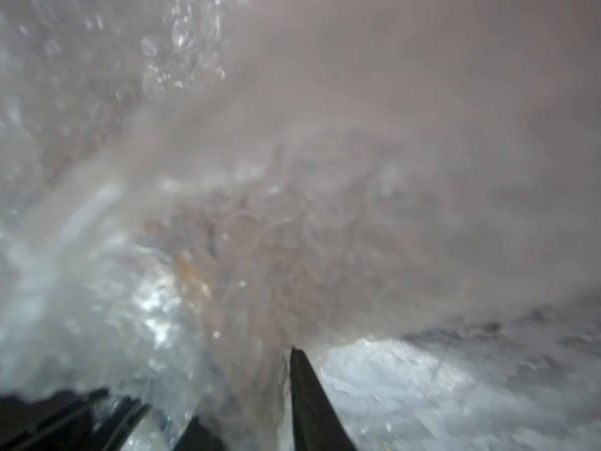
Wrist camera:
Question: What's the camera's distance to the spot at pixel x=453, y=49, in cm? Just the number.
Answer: 8.3

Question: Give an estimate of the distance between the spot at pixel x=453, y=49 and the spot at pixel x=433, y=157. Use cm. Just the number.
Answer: 3.0

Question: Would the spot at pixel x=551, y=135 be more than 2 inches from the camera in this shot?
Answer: Yep

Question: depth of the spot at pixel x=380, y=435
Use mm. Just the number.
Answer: 119

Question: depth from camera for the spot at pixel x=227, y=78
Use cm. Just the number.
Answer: 10.7

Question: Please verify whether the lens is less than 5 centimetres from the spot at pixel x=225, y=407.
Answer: Nope

